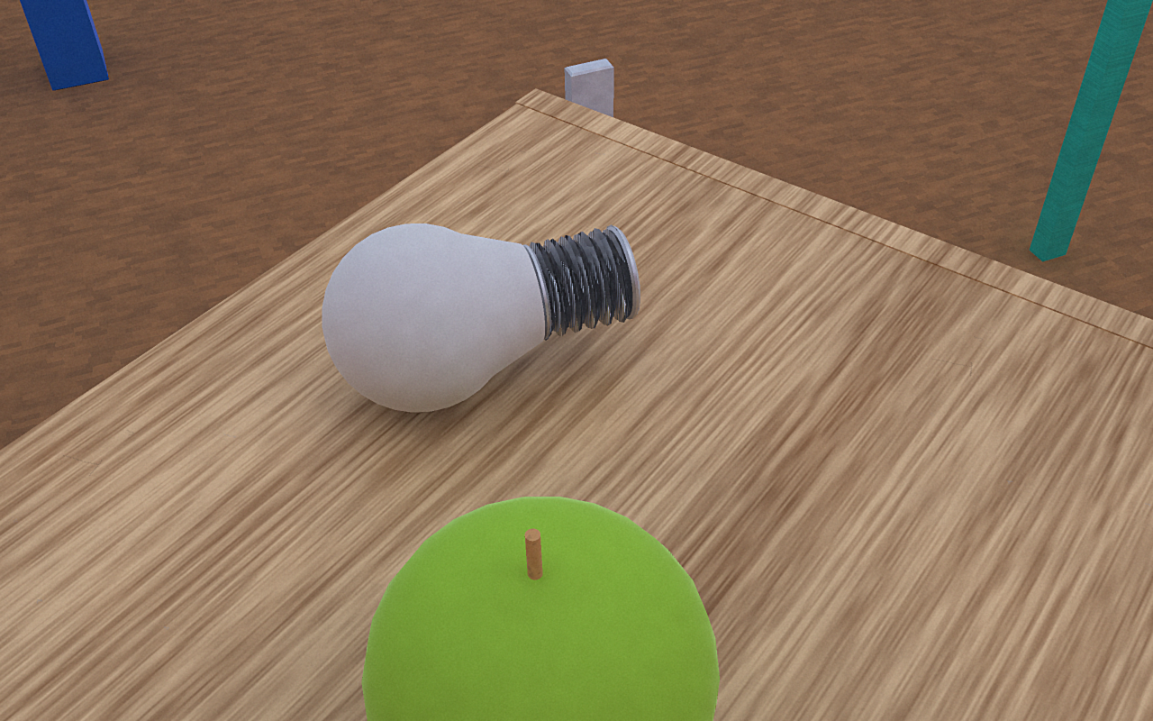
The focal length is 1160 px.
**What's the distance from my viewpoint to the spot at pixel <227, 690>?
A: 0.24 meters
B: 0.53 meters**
A

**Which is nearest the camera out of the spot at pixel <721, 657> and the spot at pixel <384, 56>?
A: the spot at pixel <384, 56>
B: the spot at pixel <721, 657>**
B

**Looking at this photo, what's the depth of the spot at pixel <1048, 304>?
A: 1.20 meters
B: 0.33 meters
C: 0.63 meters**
B

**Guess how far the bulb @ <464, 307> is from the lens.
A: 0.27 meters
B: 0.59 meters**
A

